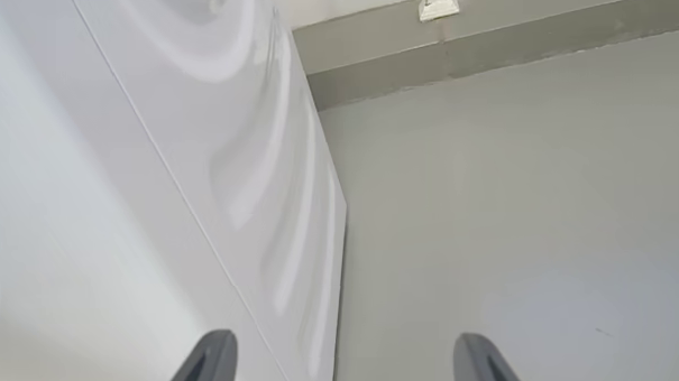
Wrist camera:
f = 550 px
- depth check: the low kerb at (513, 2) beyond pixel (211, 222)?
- yes
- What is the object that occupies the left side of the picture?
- It is a glossy panel with curved, moulded ripples and a thin seam line.
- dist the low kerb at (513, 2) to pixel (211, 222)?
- 0.688 meters
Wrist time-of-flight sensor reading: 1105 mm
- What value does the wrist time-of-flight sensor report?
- 1105 mm
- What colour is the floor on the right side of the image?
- The floor is grey.
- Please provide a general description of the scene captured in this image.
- The image shows a plain, smooth floor meeting a raised ledge that runs along the top of the view. A glossy panel with curved, rippled contours and a thin seam occupies the left side. Two dark tips, apparently belonging to the gripper, are visible at the bottom edge.
